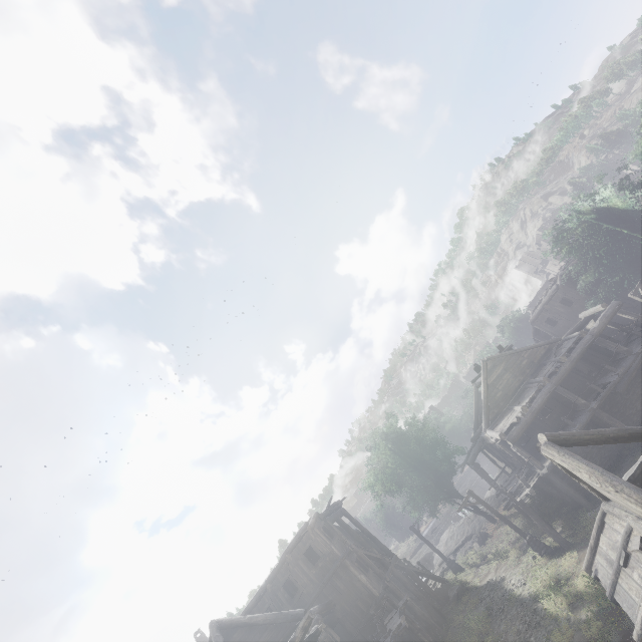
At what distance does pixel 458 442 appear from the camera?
2544 inches

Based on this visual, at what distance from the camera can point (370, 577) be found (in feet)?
65.1

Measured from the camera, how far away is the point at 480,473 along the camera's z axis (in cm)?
2528

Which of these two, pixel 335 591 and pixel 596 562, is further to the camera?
pixel 335 591

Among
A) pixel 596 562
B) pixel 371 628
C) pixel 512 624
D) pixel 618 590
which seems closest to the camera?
pixel 618 590

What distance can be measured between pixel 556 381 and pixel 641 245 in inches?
592

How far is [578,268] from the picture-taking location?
1040 inches

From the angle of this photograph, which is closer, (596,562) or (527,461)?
(596,562)

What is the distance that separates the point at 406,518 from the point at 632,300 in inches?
2619

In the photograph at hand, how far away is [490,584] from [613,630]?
11168mm

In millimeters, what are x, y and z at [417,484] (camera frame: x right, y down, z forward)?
(9169, 15441, 30406)

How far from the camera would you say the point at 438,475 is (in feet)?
100

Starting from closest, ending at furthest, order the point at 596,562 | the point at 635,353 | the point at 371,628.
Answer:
the point at 596,562 → the point at 635,353 → the point at 371,628

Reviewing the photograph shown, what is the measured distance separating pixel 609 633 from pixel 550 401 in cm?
1296

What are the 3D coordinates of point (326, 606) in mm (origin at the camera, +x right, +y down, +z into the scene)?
(287, 14864, 16719)

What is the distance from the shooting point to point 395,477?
30.5 meters

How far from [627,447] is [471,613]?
1297 cm

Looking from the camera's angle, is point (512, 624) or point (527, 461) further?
point (527, 461)

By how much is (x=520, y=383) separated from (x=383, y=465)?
15.1 m

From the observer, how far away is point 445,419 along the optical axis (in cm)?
6619

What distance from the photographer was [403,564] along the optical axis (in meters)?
24.5

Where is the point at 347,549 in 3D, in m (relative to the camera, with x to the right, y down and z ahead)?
(1.73, 14.84, 20.88)

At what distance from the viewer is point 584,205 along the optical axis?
25.3 meters
